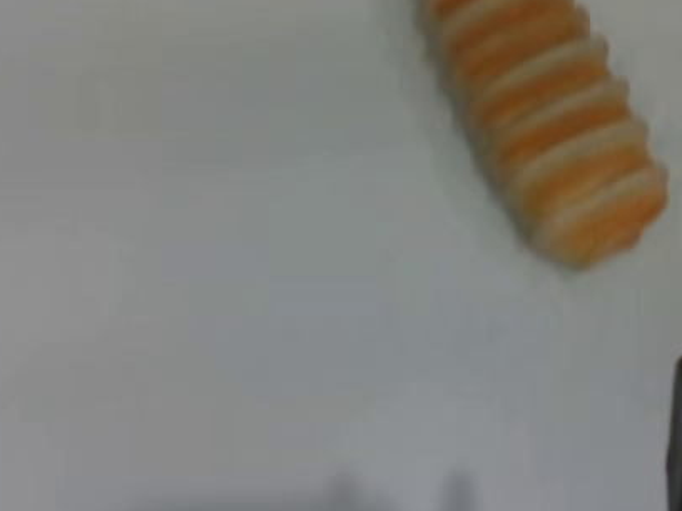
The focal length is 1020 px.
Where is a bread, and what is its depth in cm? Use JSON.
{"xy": [559, 132], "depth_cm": 34.8}
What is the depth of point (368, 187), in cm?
36.4
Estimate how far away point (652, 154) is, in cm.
39.2
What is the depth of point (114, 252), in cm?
33.8
